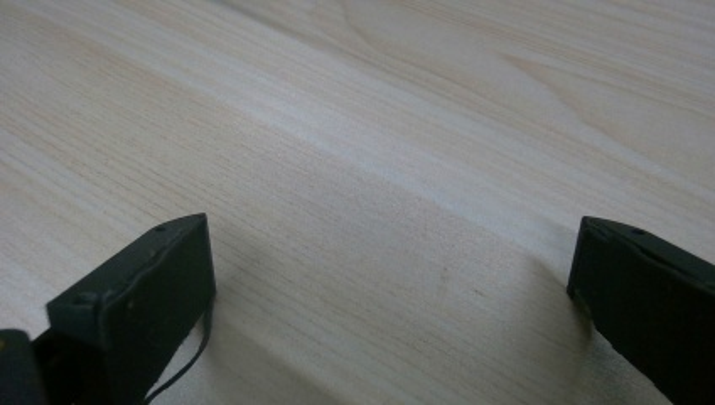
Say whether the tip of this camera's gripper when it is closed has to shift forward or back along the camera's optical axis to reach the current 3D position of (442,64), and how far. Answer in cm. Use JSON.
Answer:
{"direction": "forward", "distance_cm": 2.4}

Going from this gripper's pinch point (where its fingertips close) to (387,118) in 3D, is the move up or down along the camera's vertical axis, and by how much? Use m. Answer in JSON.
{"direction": "up", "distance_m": 0.035}

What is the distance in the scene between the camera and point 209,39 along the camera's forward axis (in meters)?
0.143

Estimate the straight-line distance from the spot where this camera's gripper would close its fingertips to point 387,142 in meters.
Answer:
0.027

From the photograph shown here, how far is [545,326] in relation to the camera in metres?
0.094

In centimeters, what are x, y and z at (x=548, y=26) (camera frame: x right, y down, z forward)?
(7.7, -7.1, 14.6)

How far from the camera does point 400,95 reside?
130 millimetres

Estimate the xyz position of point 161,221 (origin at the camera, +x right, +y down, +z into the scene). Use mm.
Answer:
(-58, 6, 108)

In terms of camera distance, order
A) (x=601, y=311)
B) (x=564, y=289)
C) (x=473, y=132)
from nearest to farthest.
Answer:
(x=601, y=311) < (x=564, y=289) < (x=473, y=132)

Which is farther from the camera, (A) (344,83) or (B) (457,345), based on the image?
(A) (344,83)

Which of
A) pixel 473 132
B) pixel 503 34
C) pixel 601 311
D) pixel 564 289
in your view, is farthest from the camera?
pixel 503 34

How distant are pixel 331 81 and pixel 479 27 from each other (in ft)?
0.214

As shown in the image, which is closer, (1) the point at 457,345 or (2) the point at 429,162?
(1) the point at 457,345

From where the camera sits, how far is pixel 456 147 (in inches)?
4.70

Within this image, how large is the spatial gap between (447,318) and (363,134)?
6.3 centimetres

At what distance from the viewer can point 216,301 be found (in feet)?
0.319

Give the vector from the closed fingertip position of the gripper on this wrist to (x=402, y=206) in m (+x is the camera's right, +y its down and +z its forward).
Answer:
(0.005, -0.005, -0.003)

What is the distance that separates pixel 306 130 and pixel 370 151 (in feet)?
0.075

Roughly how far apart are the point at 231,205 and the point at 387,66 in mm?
75

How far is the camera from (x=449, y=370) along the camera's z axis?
8.9 centimetres

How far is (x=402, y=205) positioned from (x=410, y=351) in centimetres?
4.1

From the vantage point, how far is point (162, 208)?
0.110m

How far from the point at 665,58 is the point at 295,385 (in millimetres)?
172

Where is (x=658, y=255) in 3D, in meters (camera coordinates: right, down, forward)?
(0.053, 0.009, 0.063)

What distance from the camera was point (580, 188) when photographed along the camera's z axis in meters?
0.112

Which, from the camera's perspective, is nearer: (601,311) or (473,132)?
(601,311)

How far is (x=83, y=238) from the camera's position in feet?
0.346
